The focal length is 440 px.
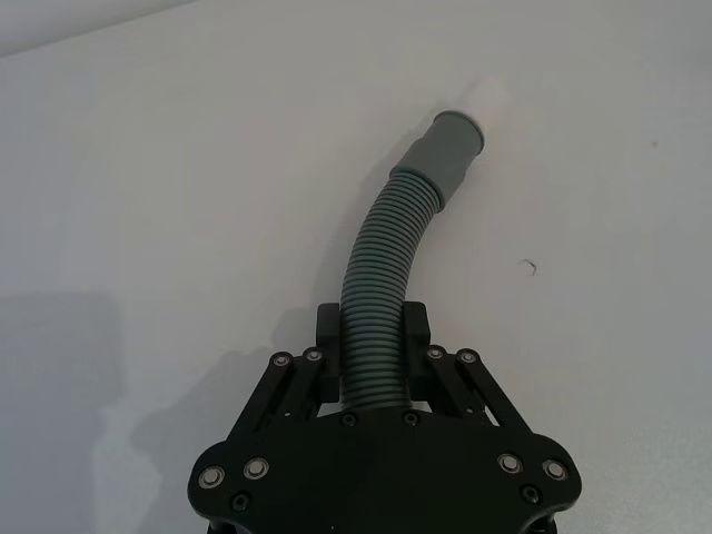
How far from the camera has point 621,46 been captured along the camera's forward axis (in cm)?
23.2

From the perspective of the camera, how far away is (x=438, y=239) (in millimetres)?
199

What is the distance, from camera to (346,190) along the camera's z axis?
218 millimetres

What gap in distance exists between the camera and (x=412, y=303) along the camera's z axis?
16.3 cm

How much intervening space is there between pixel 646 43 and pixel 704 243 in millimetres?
123

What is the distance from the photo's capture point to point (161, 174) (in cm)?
22.1

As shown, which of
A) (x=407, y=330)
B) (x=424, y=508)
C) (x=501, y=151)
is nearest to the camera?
(x=424, y=508)

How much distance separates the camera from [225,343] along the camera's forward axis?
0.188 m

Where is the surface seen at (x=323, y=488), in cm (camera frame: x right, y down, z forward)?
(-0.7, 4.6, 9.1)

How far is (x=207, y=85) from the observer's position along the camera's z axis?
0.246 metres

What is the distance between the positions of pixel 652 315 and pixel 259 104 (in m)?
0.214

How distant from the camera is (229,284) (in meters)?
0.199

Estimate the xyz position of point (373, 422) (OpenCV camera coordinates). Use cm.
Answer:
(0.5, 3.8, 10.8)

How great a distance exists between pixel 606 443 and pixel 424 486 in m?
0.097

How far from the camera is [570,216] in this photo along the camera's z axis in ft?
0.633

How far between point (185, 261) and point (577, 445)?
0.177 metres

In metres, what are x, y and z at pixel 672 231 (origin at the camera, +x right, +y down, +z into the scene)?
(0.132, -0.015, 0.181)

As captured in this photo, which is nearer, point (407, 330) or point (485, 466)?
point (485, 466)

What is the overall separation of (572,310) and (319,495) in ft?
0.429

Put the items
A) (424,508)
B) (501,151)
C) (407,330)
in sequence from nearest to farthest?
(424,508) < (407,330) < (501,151)

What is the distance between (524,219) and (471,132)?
46 millimetres

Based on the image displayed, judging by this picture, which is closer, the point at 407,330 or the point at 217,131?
the point at 407,330
